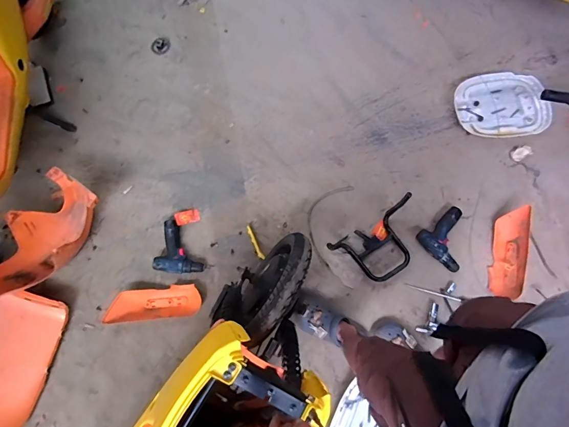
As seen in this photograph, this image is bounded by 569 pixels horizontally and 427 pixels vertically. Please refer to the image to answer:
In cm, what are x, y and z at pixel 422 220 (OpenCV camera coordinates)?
(49.7, 2.7, 125.7)

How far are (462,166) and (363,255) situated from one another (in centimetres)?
50.8

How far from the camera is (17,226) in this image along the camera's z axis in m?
1.18

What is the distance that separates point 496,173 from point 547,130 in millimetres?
262

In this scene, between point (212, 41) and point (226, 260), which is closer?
point (226, 260)

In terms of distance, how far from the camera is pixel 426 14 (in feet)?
4.67

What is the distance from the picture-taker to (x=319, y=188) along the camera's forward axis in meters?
1.30

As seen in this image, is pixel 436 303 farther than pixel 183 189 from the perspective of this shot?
No

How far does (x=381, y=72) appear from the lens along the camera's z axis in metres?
1.40

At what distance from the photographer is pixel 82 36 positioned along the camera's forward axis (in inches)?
58.74

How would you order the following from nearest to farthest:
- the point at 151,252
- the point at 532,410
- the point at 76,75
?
1. the point at 532,410
2. the point at 151,252
3. the point at 76,75

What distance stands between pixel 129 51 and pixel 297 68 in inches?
28.04

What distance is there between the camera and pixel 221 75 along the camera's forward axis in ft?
4.66

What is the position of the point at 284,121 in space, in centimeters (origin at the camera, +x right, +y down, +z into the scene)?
(0.1, -36.2, 136.8)

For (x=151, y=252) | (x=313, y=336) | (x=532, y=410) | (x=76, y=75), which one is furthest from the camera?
(x=76, y=75)

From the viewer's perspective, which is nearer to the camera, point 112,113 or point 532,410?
point 532,410

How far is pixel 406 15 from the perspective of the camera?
1.43 m

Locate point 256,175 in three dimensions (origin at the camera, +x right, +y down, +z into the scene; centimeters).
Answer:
(-10.9, -14.4, 133.3)

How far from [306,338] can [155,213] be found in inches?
28.45

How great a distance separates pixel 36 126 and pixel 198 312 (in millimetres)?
937

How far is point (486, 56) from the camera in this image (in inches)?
55.42

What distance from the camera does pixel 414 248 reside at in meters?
1.23

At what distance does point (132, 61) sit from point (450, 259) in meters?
1.47
